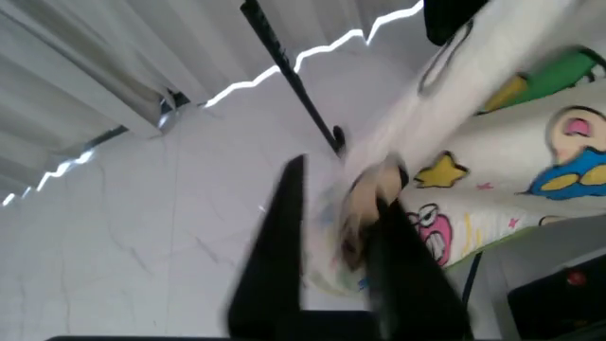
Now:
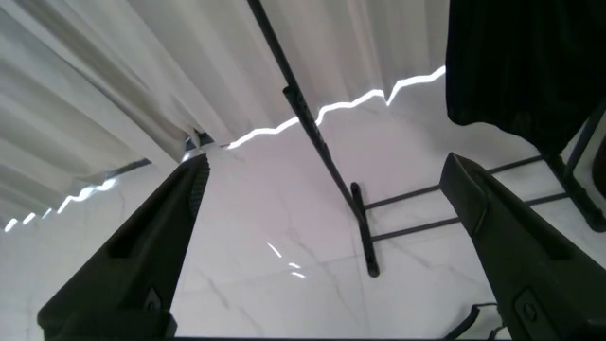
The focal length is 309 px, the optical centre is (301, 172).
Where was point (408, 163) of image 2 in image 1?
[391, 102]
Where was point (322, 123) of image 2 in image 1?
[300, 70]
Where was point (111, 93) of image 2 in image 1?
[69, 52]
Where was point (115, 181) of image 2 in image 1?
[92, 152]
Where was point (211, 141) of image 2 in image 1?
[187, 101]
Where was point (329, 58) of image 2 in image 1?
out of view
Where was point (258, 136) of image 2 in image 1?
[235, 91]
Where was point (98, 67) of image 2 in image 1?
[49, 23]
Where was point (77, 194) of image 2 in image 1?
[54, 170]
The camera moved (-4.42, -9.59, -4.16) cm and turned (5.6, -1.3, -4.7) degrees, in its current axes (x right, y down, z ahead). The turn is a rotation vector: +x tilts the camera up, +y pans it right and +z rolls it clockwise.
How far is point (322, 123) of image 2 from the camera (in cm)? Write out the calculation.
Same point in image 1: (300, 70)
Lens distortion: small
Corrected for the turn = (300, 70) rotated by (-5.6, 1.3, 4.7) degrees = (314, 103)
Shift in y = 103 - 123 = -20 px
Pixels from centre = 103 - 172 = -69 px
Depth = (focal length * move down - pixels from centre * move ahead) / shift = (309 * (-9.59) - (-69) * (-4.16)) / (-20) = (-2963.31 - 287.04) / (-20) = -3250.35 / (-20) = 162.5 cm
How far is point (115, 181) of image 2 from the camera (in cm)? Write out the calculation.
Same point in image 1: (92, 152)
Lens distortion: small
Corrected for the turn = (92, 152) rotated by (-5.6, 1.3, 4.7) degrees = (104, 166)
Shift in y = 166 - 181 = -15 px
Pixels from centre = 166 - 172 = -6 px
Depth = (focal length * move down - pixels from centre * move ahead) / shift = (309 * (-9.59) - (-6) * (-4.16)) / (-15) = (-2963.31 - 24.96) / (-15) = -2988.27 / (-15) = 199.2 cm
